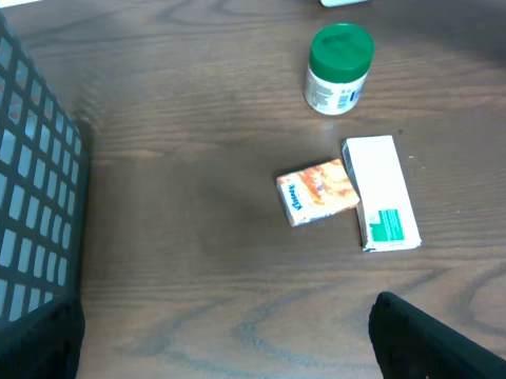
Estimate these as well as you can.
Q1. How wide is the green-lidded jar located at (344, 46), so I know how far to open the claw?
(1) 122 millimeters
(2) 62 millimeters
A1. 2

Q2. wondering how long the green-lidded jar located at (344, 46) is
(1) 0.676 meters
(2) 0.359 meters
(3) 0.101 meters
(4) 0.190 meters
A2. 3

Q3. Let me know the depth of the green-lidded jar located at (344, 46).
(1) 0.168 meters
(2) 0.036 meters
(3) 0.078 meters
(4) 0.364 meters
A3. 4

